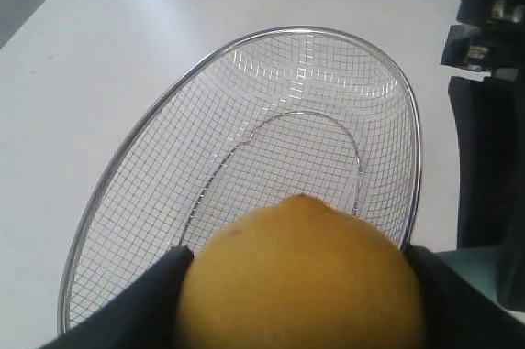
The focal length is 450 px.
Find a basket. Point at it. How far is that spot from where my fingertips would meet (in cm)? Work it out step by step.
Where the fingertips would meet: pixel (298, 278), depth ≈ 12.0 cm
Basket: pixel (303, 29), depth ≈ 36.5 cm
Forward = object depth - fingertip depth = 36.5 - 12.0 = 24.5 cm
Right of the fingertips ≈ 0.7 cm
Down from the fingertips ≈ -13.6 cm
Straight-line distance = √(forward² + right² + down²) = √(24.5² + 0.7² + (-13.6)²) = 28.0 cm
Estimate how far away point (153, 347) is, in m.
0.087
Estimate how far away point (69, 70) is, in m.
0.484
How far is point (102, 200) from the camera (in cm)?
31.6
